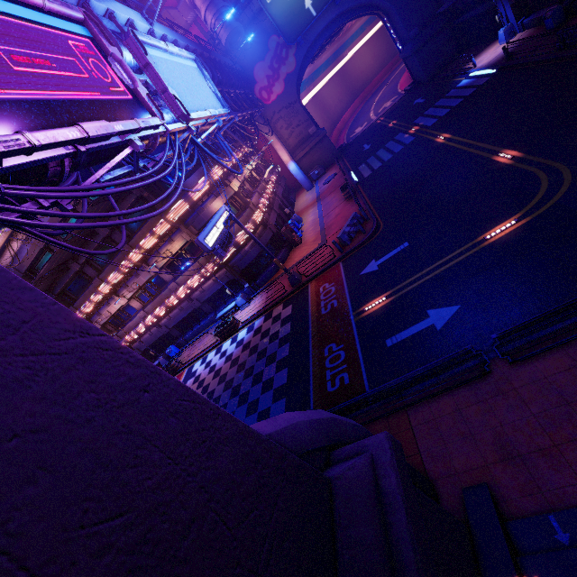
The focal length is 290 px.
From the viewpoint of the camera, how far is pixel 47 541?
1.70 meters

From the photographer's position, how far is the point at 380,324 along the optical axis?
40.5ft

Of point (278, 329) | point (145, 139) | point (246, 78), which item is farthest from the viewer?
point (246, 78)

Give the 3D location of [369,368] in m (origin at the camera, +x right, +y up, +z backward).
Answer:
(3.11, -3.07, -11.12)

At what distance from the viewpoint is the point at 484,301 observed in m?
9.62

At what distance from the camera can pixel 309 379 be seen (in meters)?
13.1

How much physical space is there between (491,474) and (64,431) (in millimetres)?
8130

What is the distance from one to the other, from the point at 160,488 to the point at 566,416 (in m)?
8.10

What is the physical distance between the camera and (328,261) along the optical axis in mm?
19375

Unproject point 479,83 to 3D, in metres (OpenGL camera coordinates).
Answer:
(15.13, 16.27, -22.89)

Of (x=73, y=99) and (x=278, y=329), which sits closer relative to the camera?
(x=73, y=99)

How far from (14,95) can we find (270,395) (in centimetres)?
1327

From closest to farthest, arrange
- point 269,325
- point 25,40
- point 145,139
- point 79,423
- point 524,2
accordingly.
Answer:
point 79,423 < point 25,40 < point 145,139 < point 269,325 < point 524,2

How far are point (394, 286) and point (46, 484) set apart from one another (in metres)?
13.3

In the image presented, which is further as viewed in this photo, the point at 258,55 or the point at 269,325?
the point at 258,55

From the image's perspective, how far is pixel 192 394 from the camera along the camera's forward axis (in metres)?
3.01

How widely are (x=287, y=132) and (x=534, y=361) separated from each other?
38.3 m

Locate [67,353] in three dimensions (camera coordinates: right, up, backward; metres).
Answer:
(-1.78, -0.53, -2.32)

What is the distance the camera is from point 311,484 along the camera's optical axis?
3623mm

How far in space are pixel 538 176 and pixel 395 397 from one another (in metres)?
11.0

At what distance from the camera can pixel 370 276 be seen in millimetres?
15219

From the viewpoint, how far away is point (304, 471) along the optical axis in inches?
144

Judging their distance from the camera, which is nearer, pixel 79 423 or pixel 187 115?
pixel 79 423
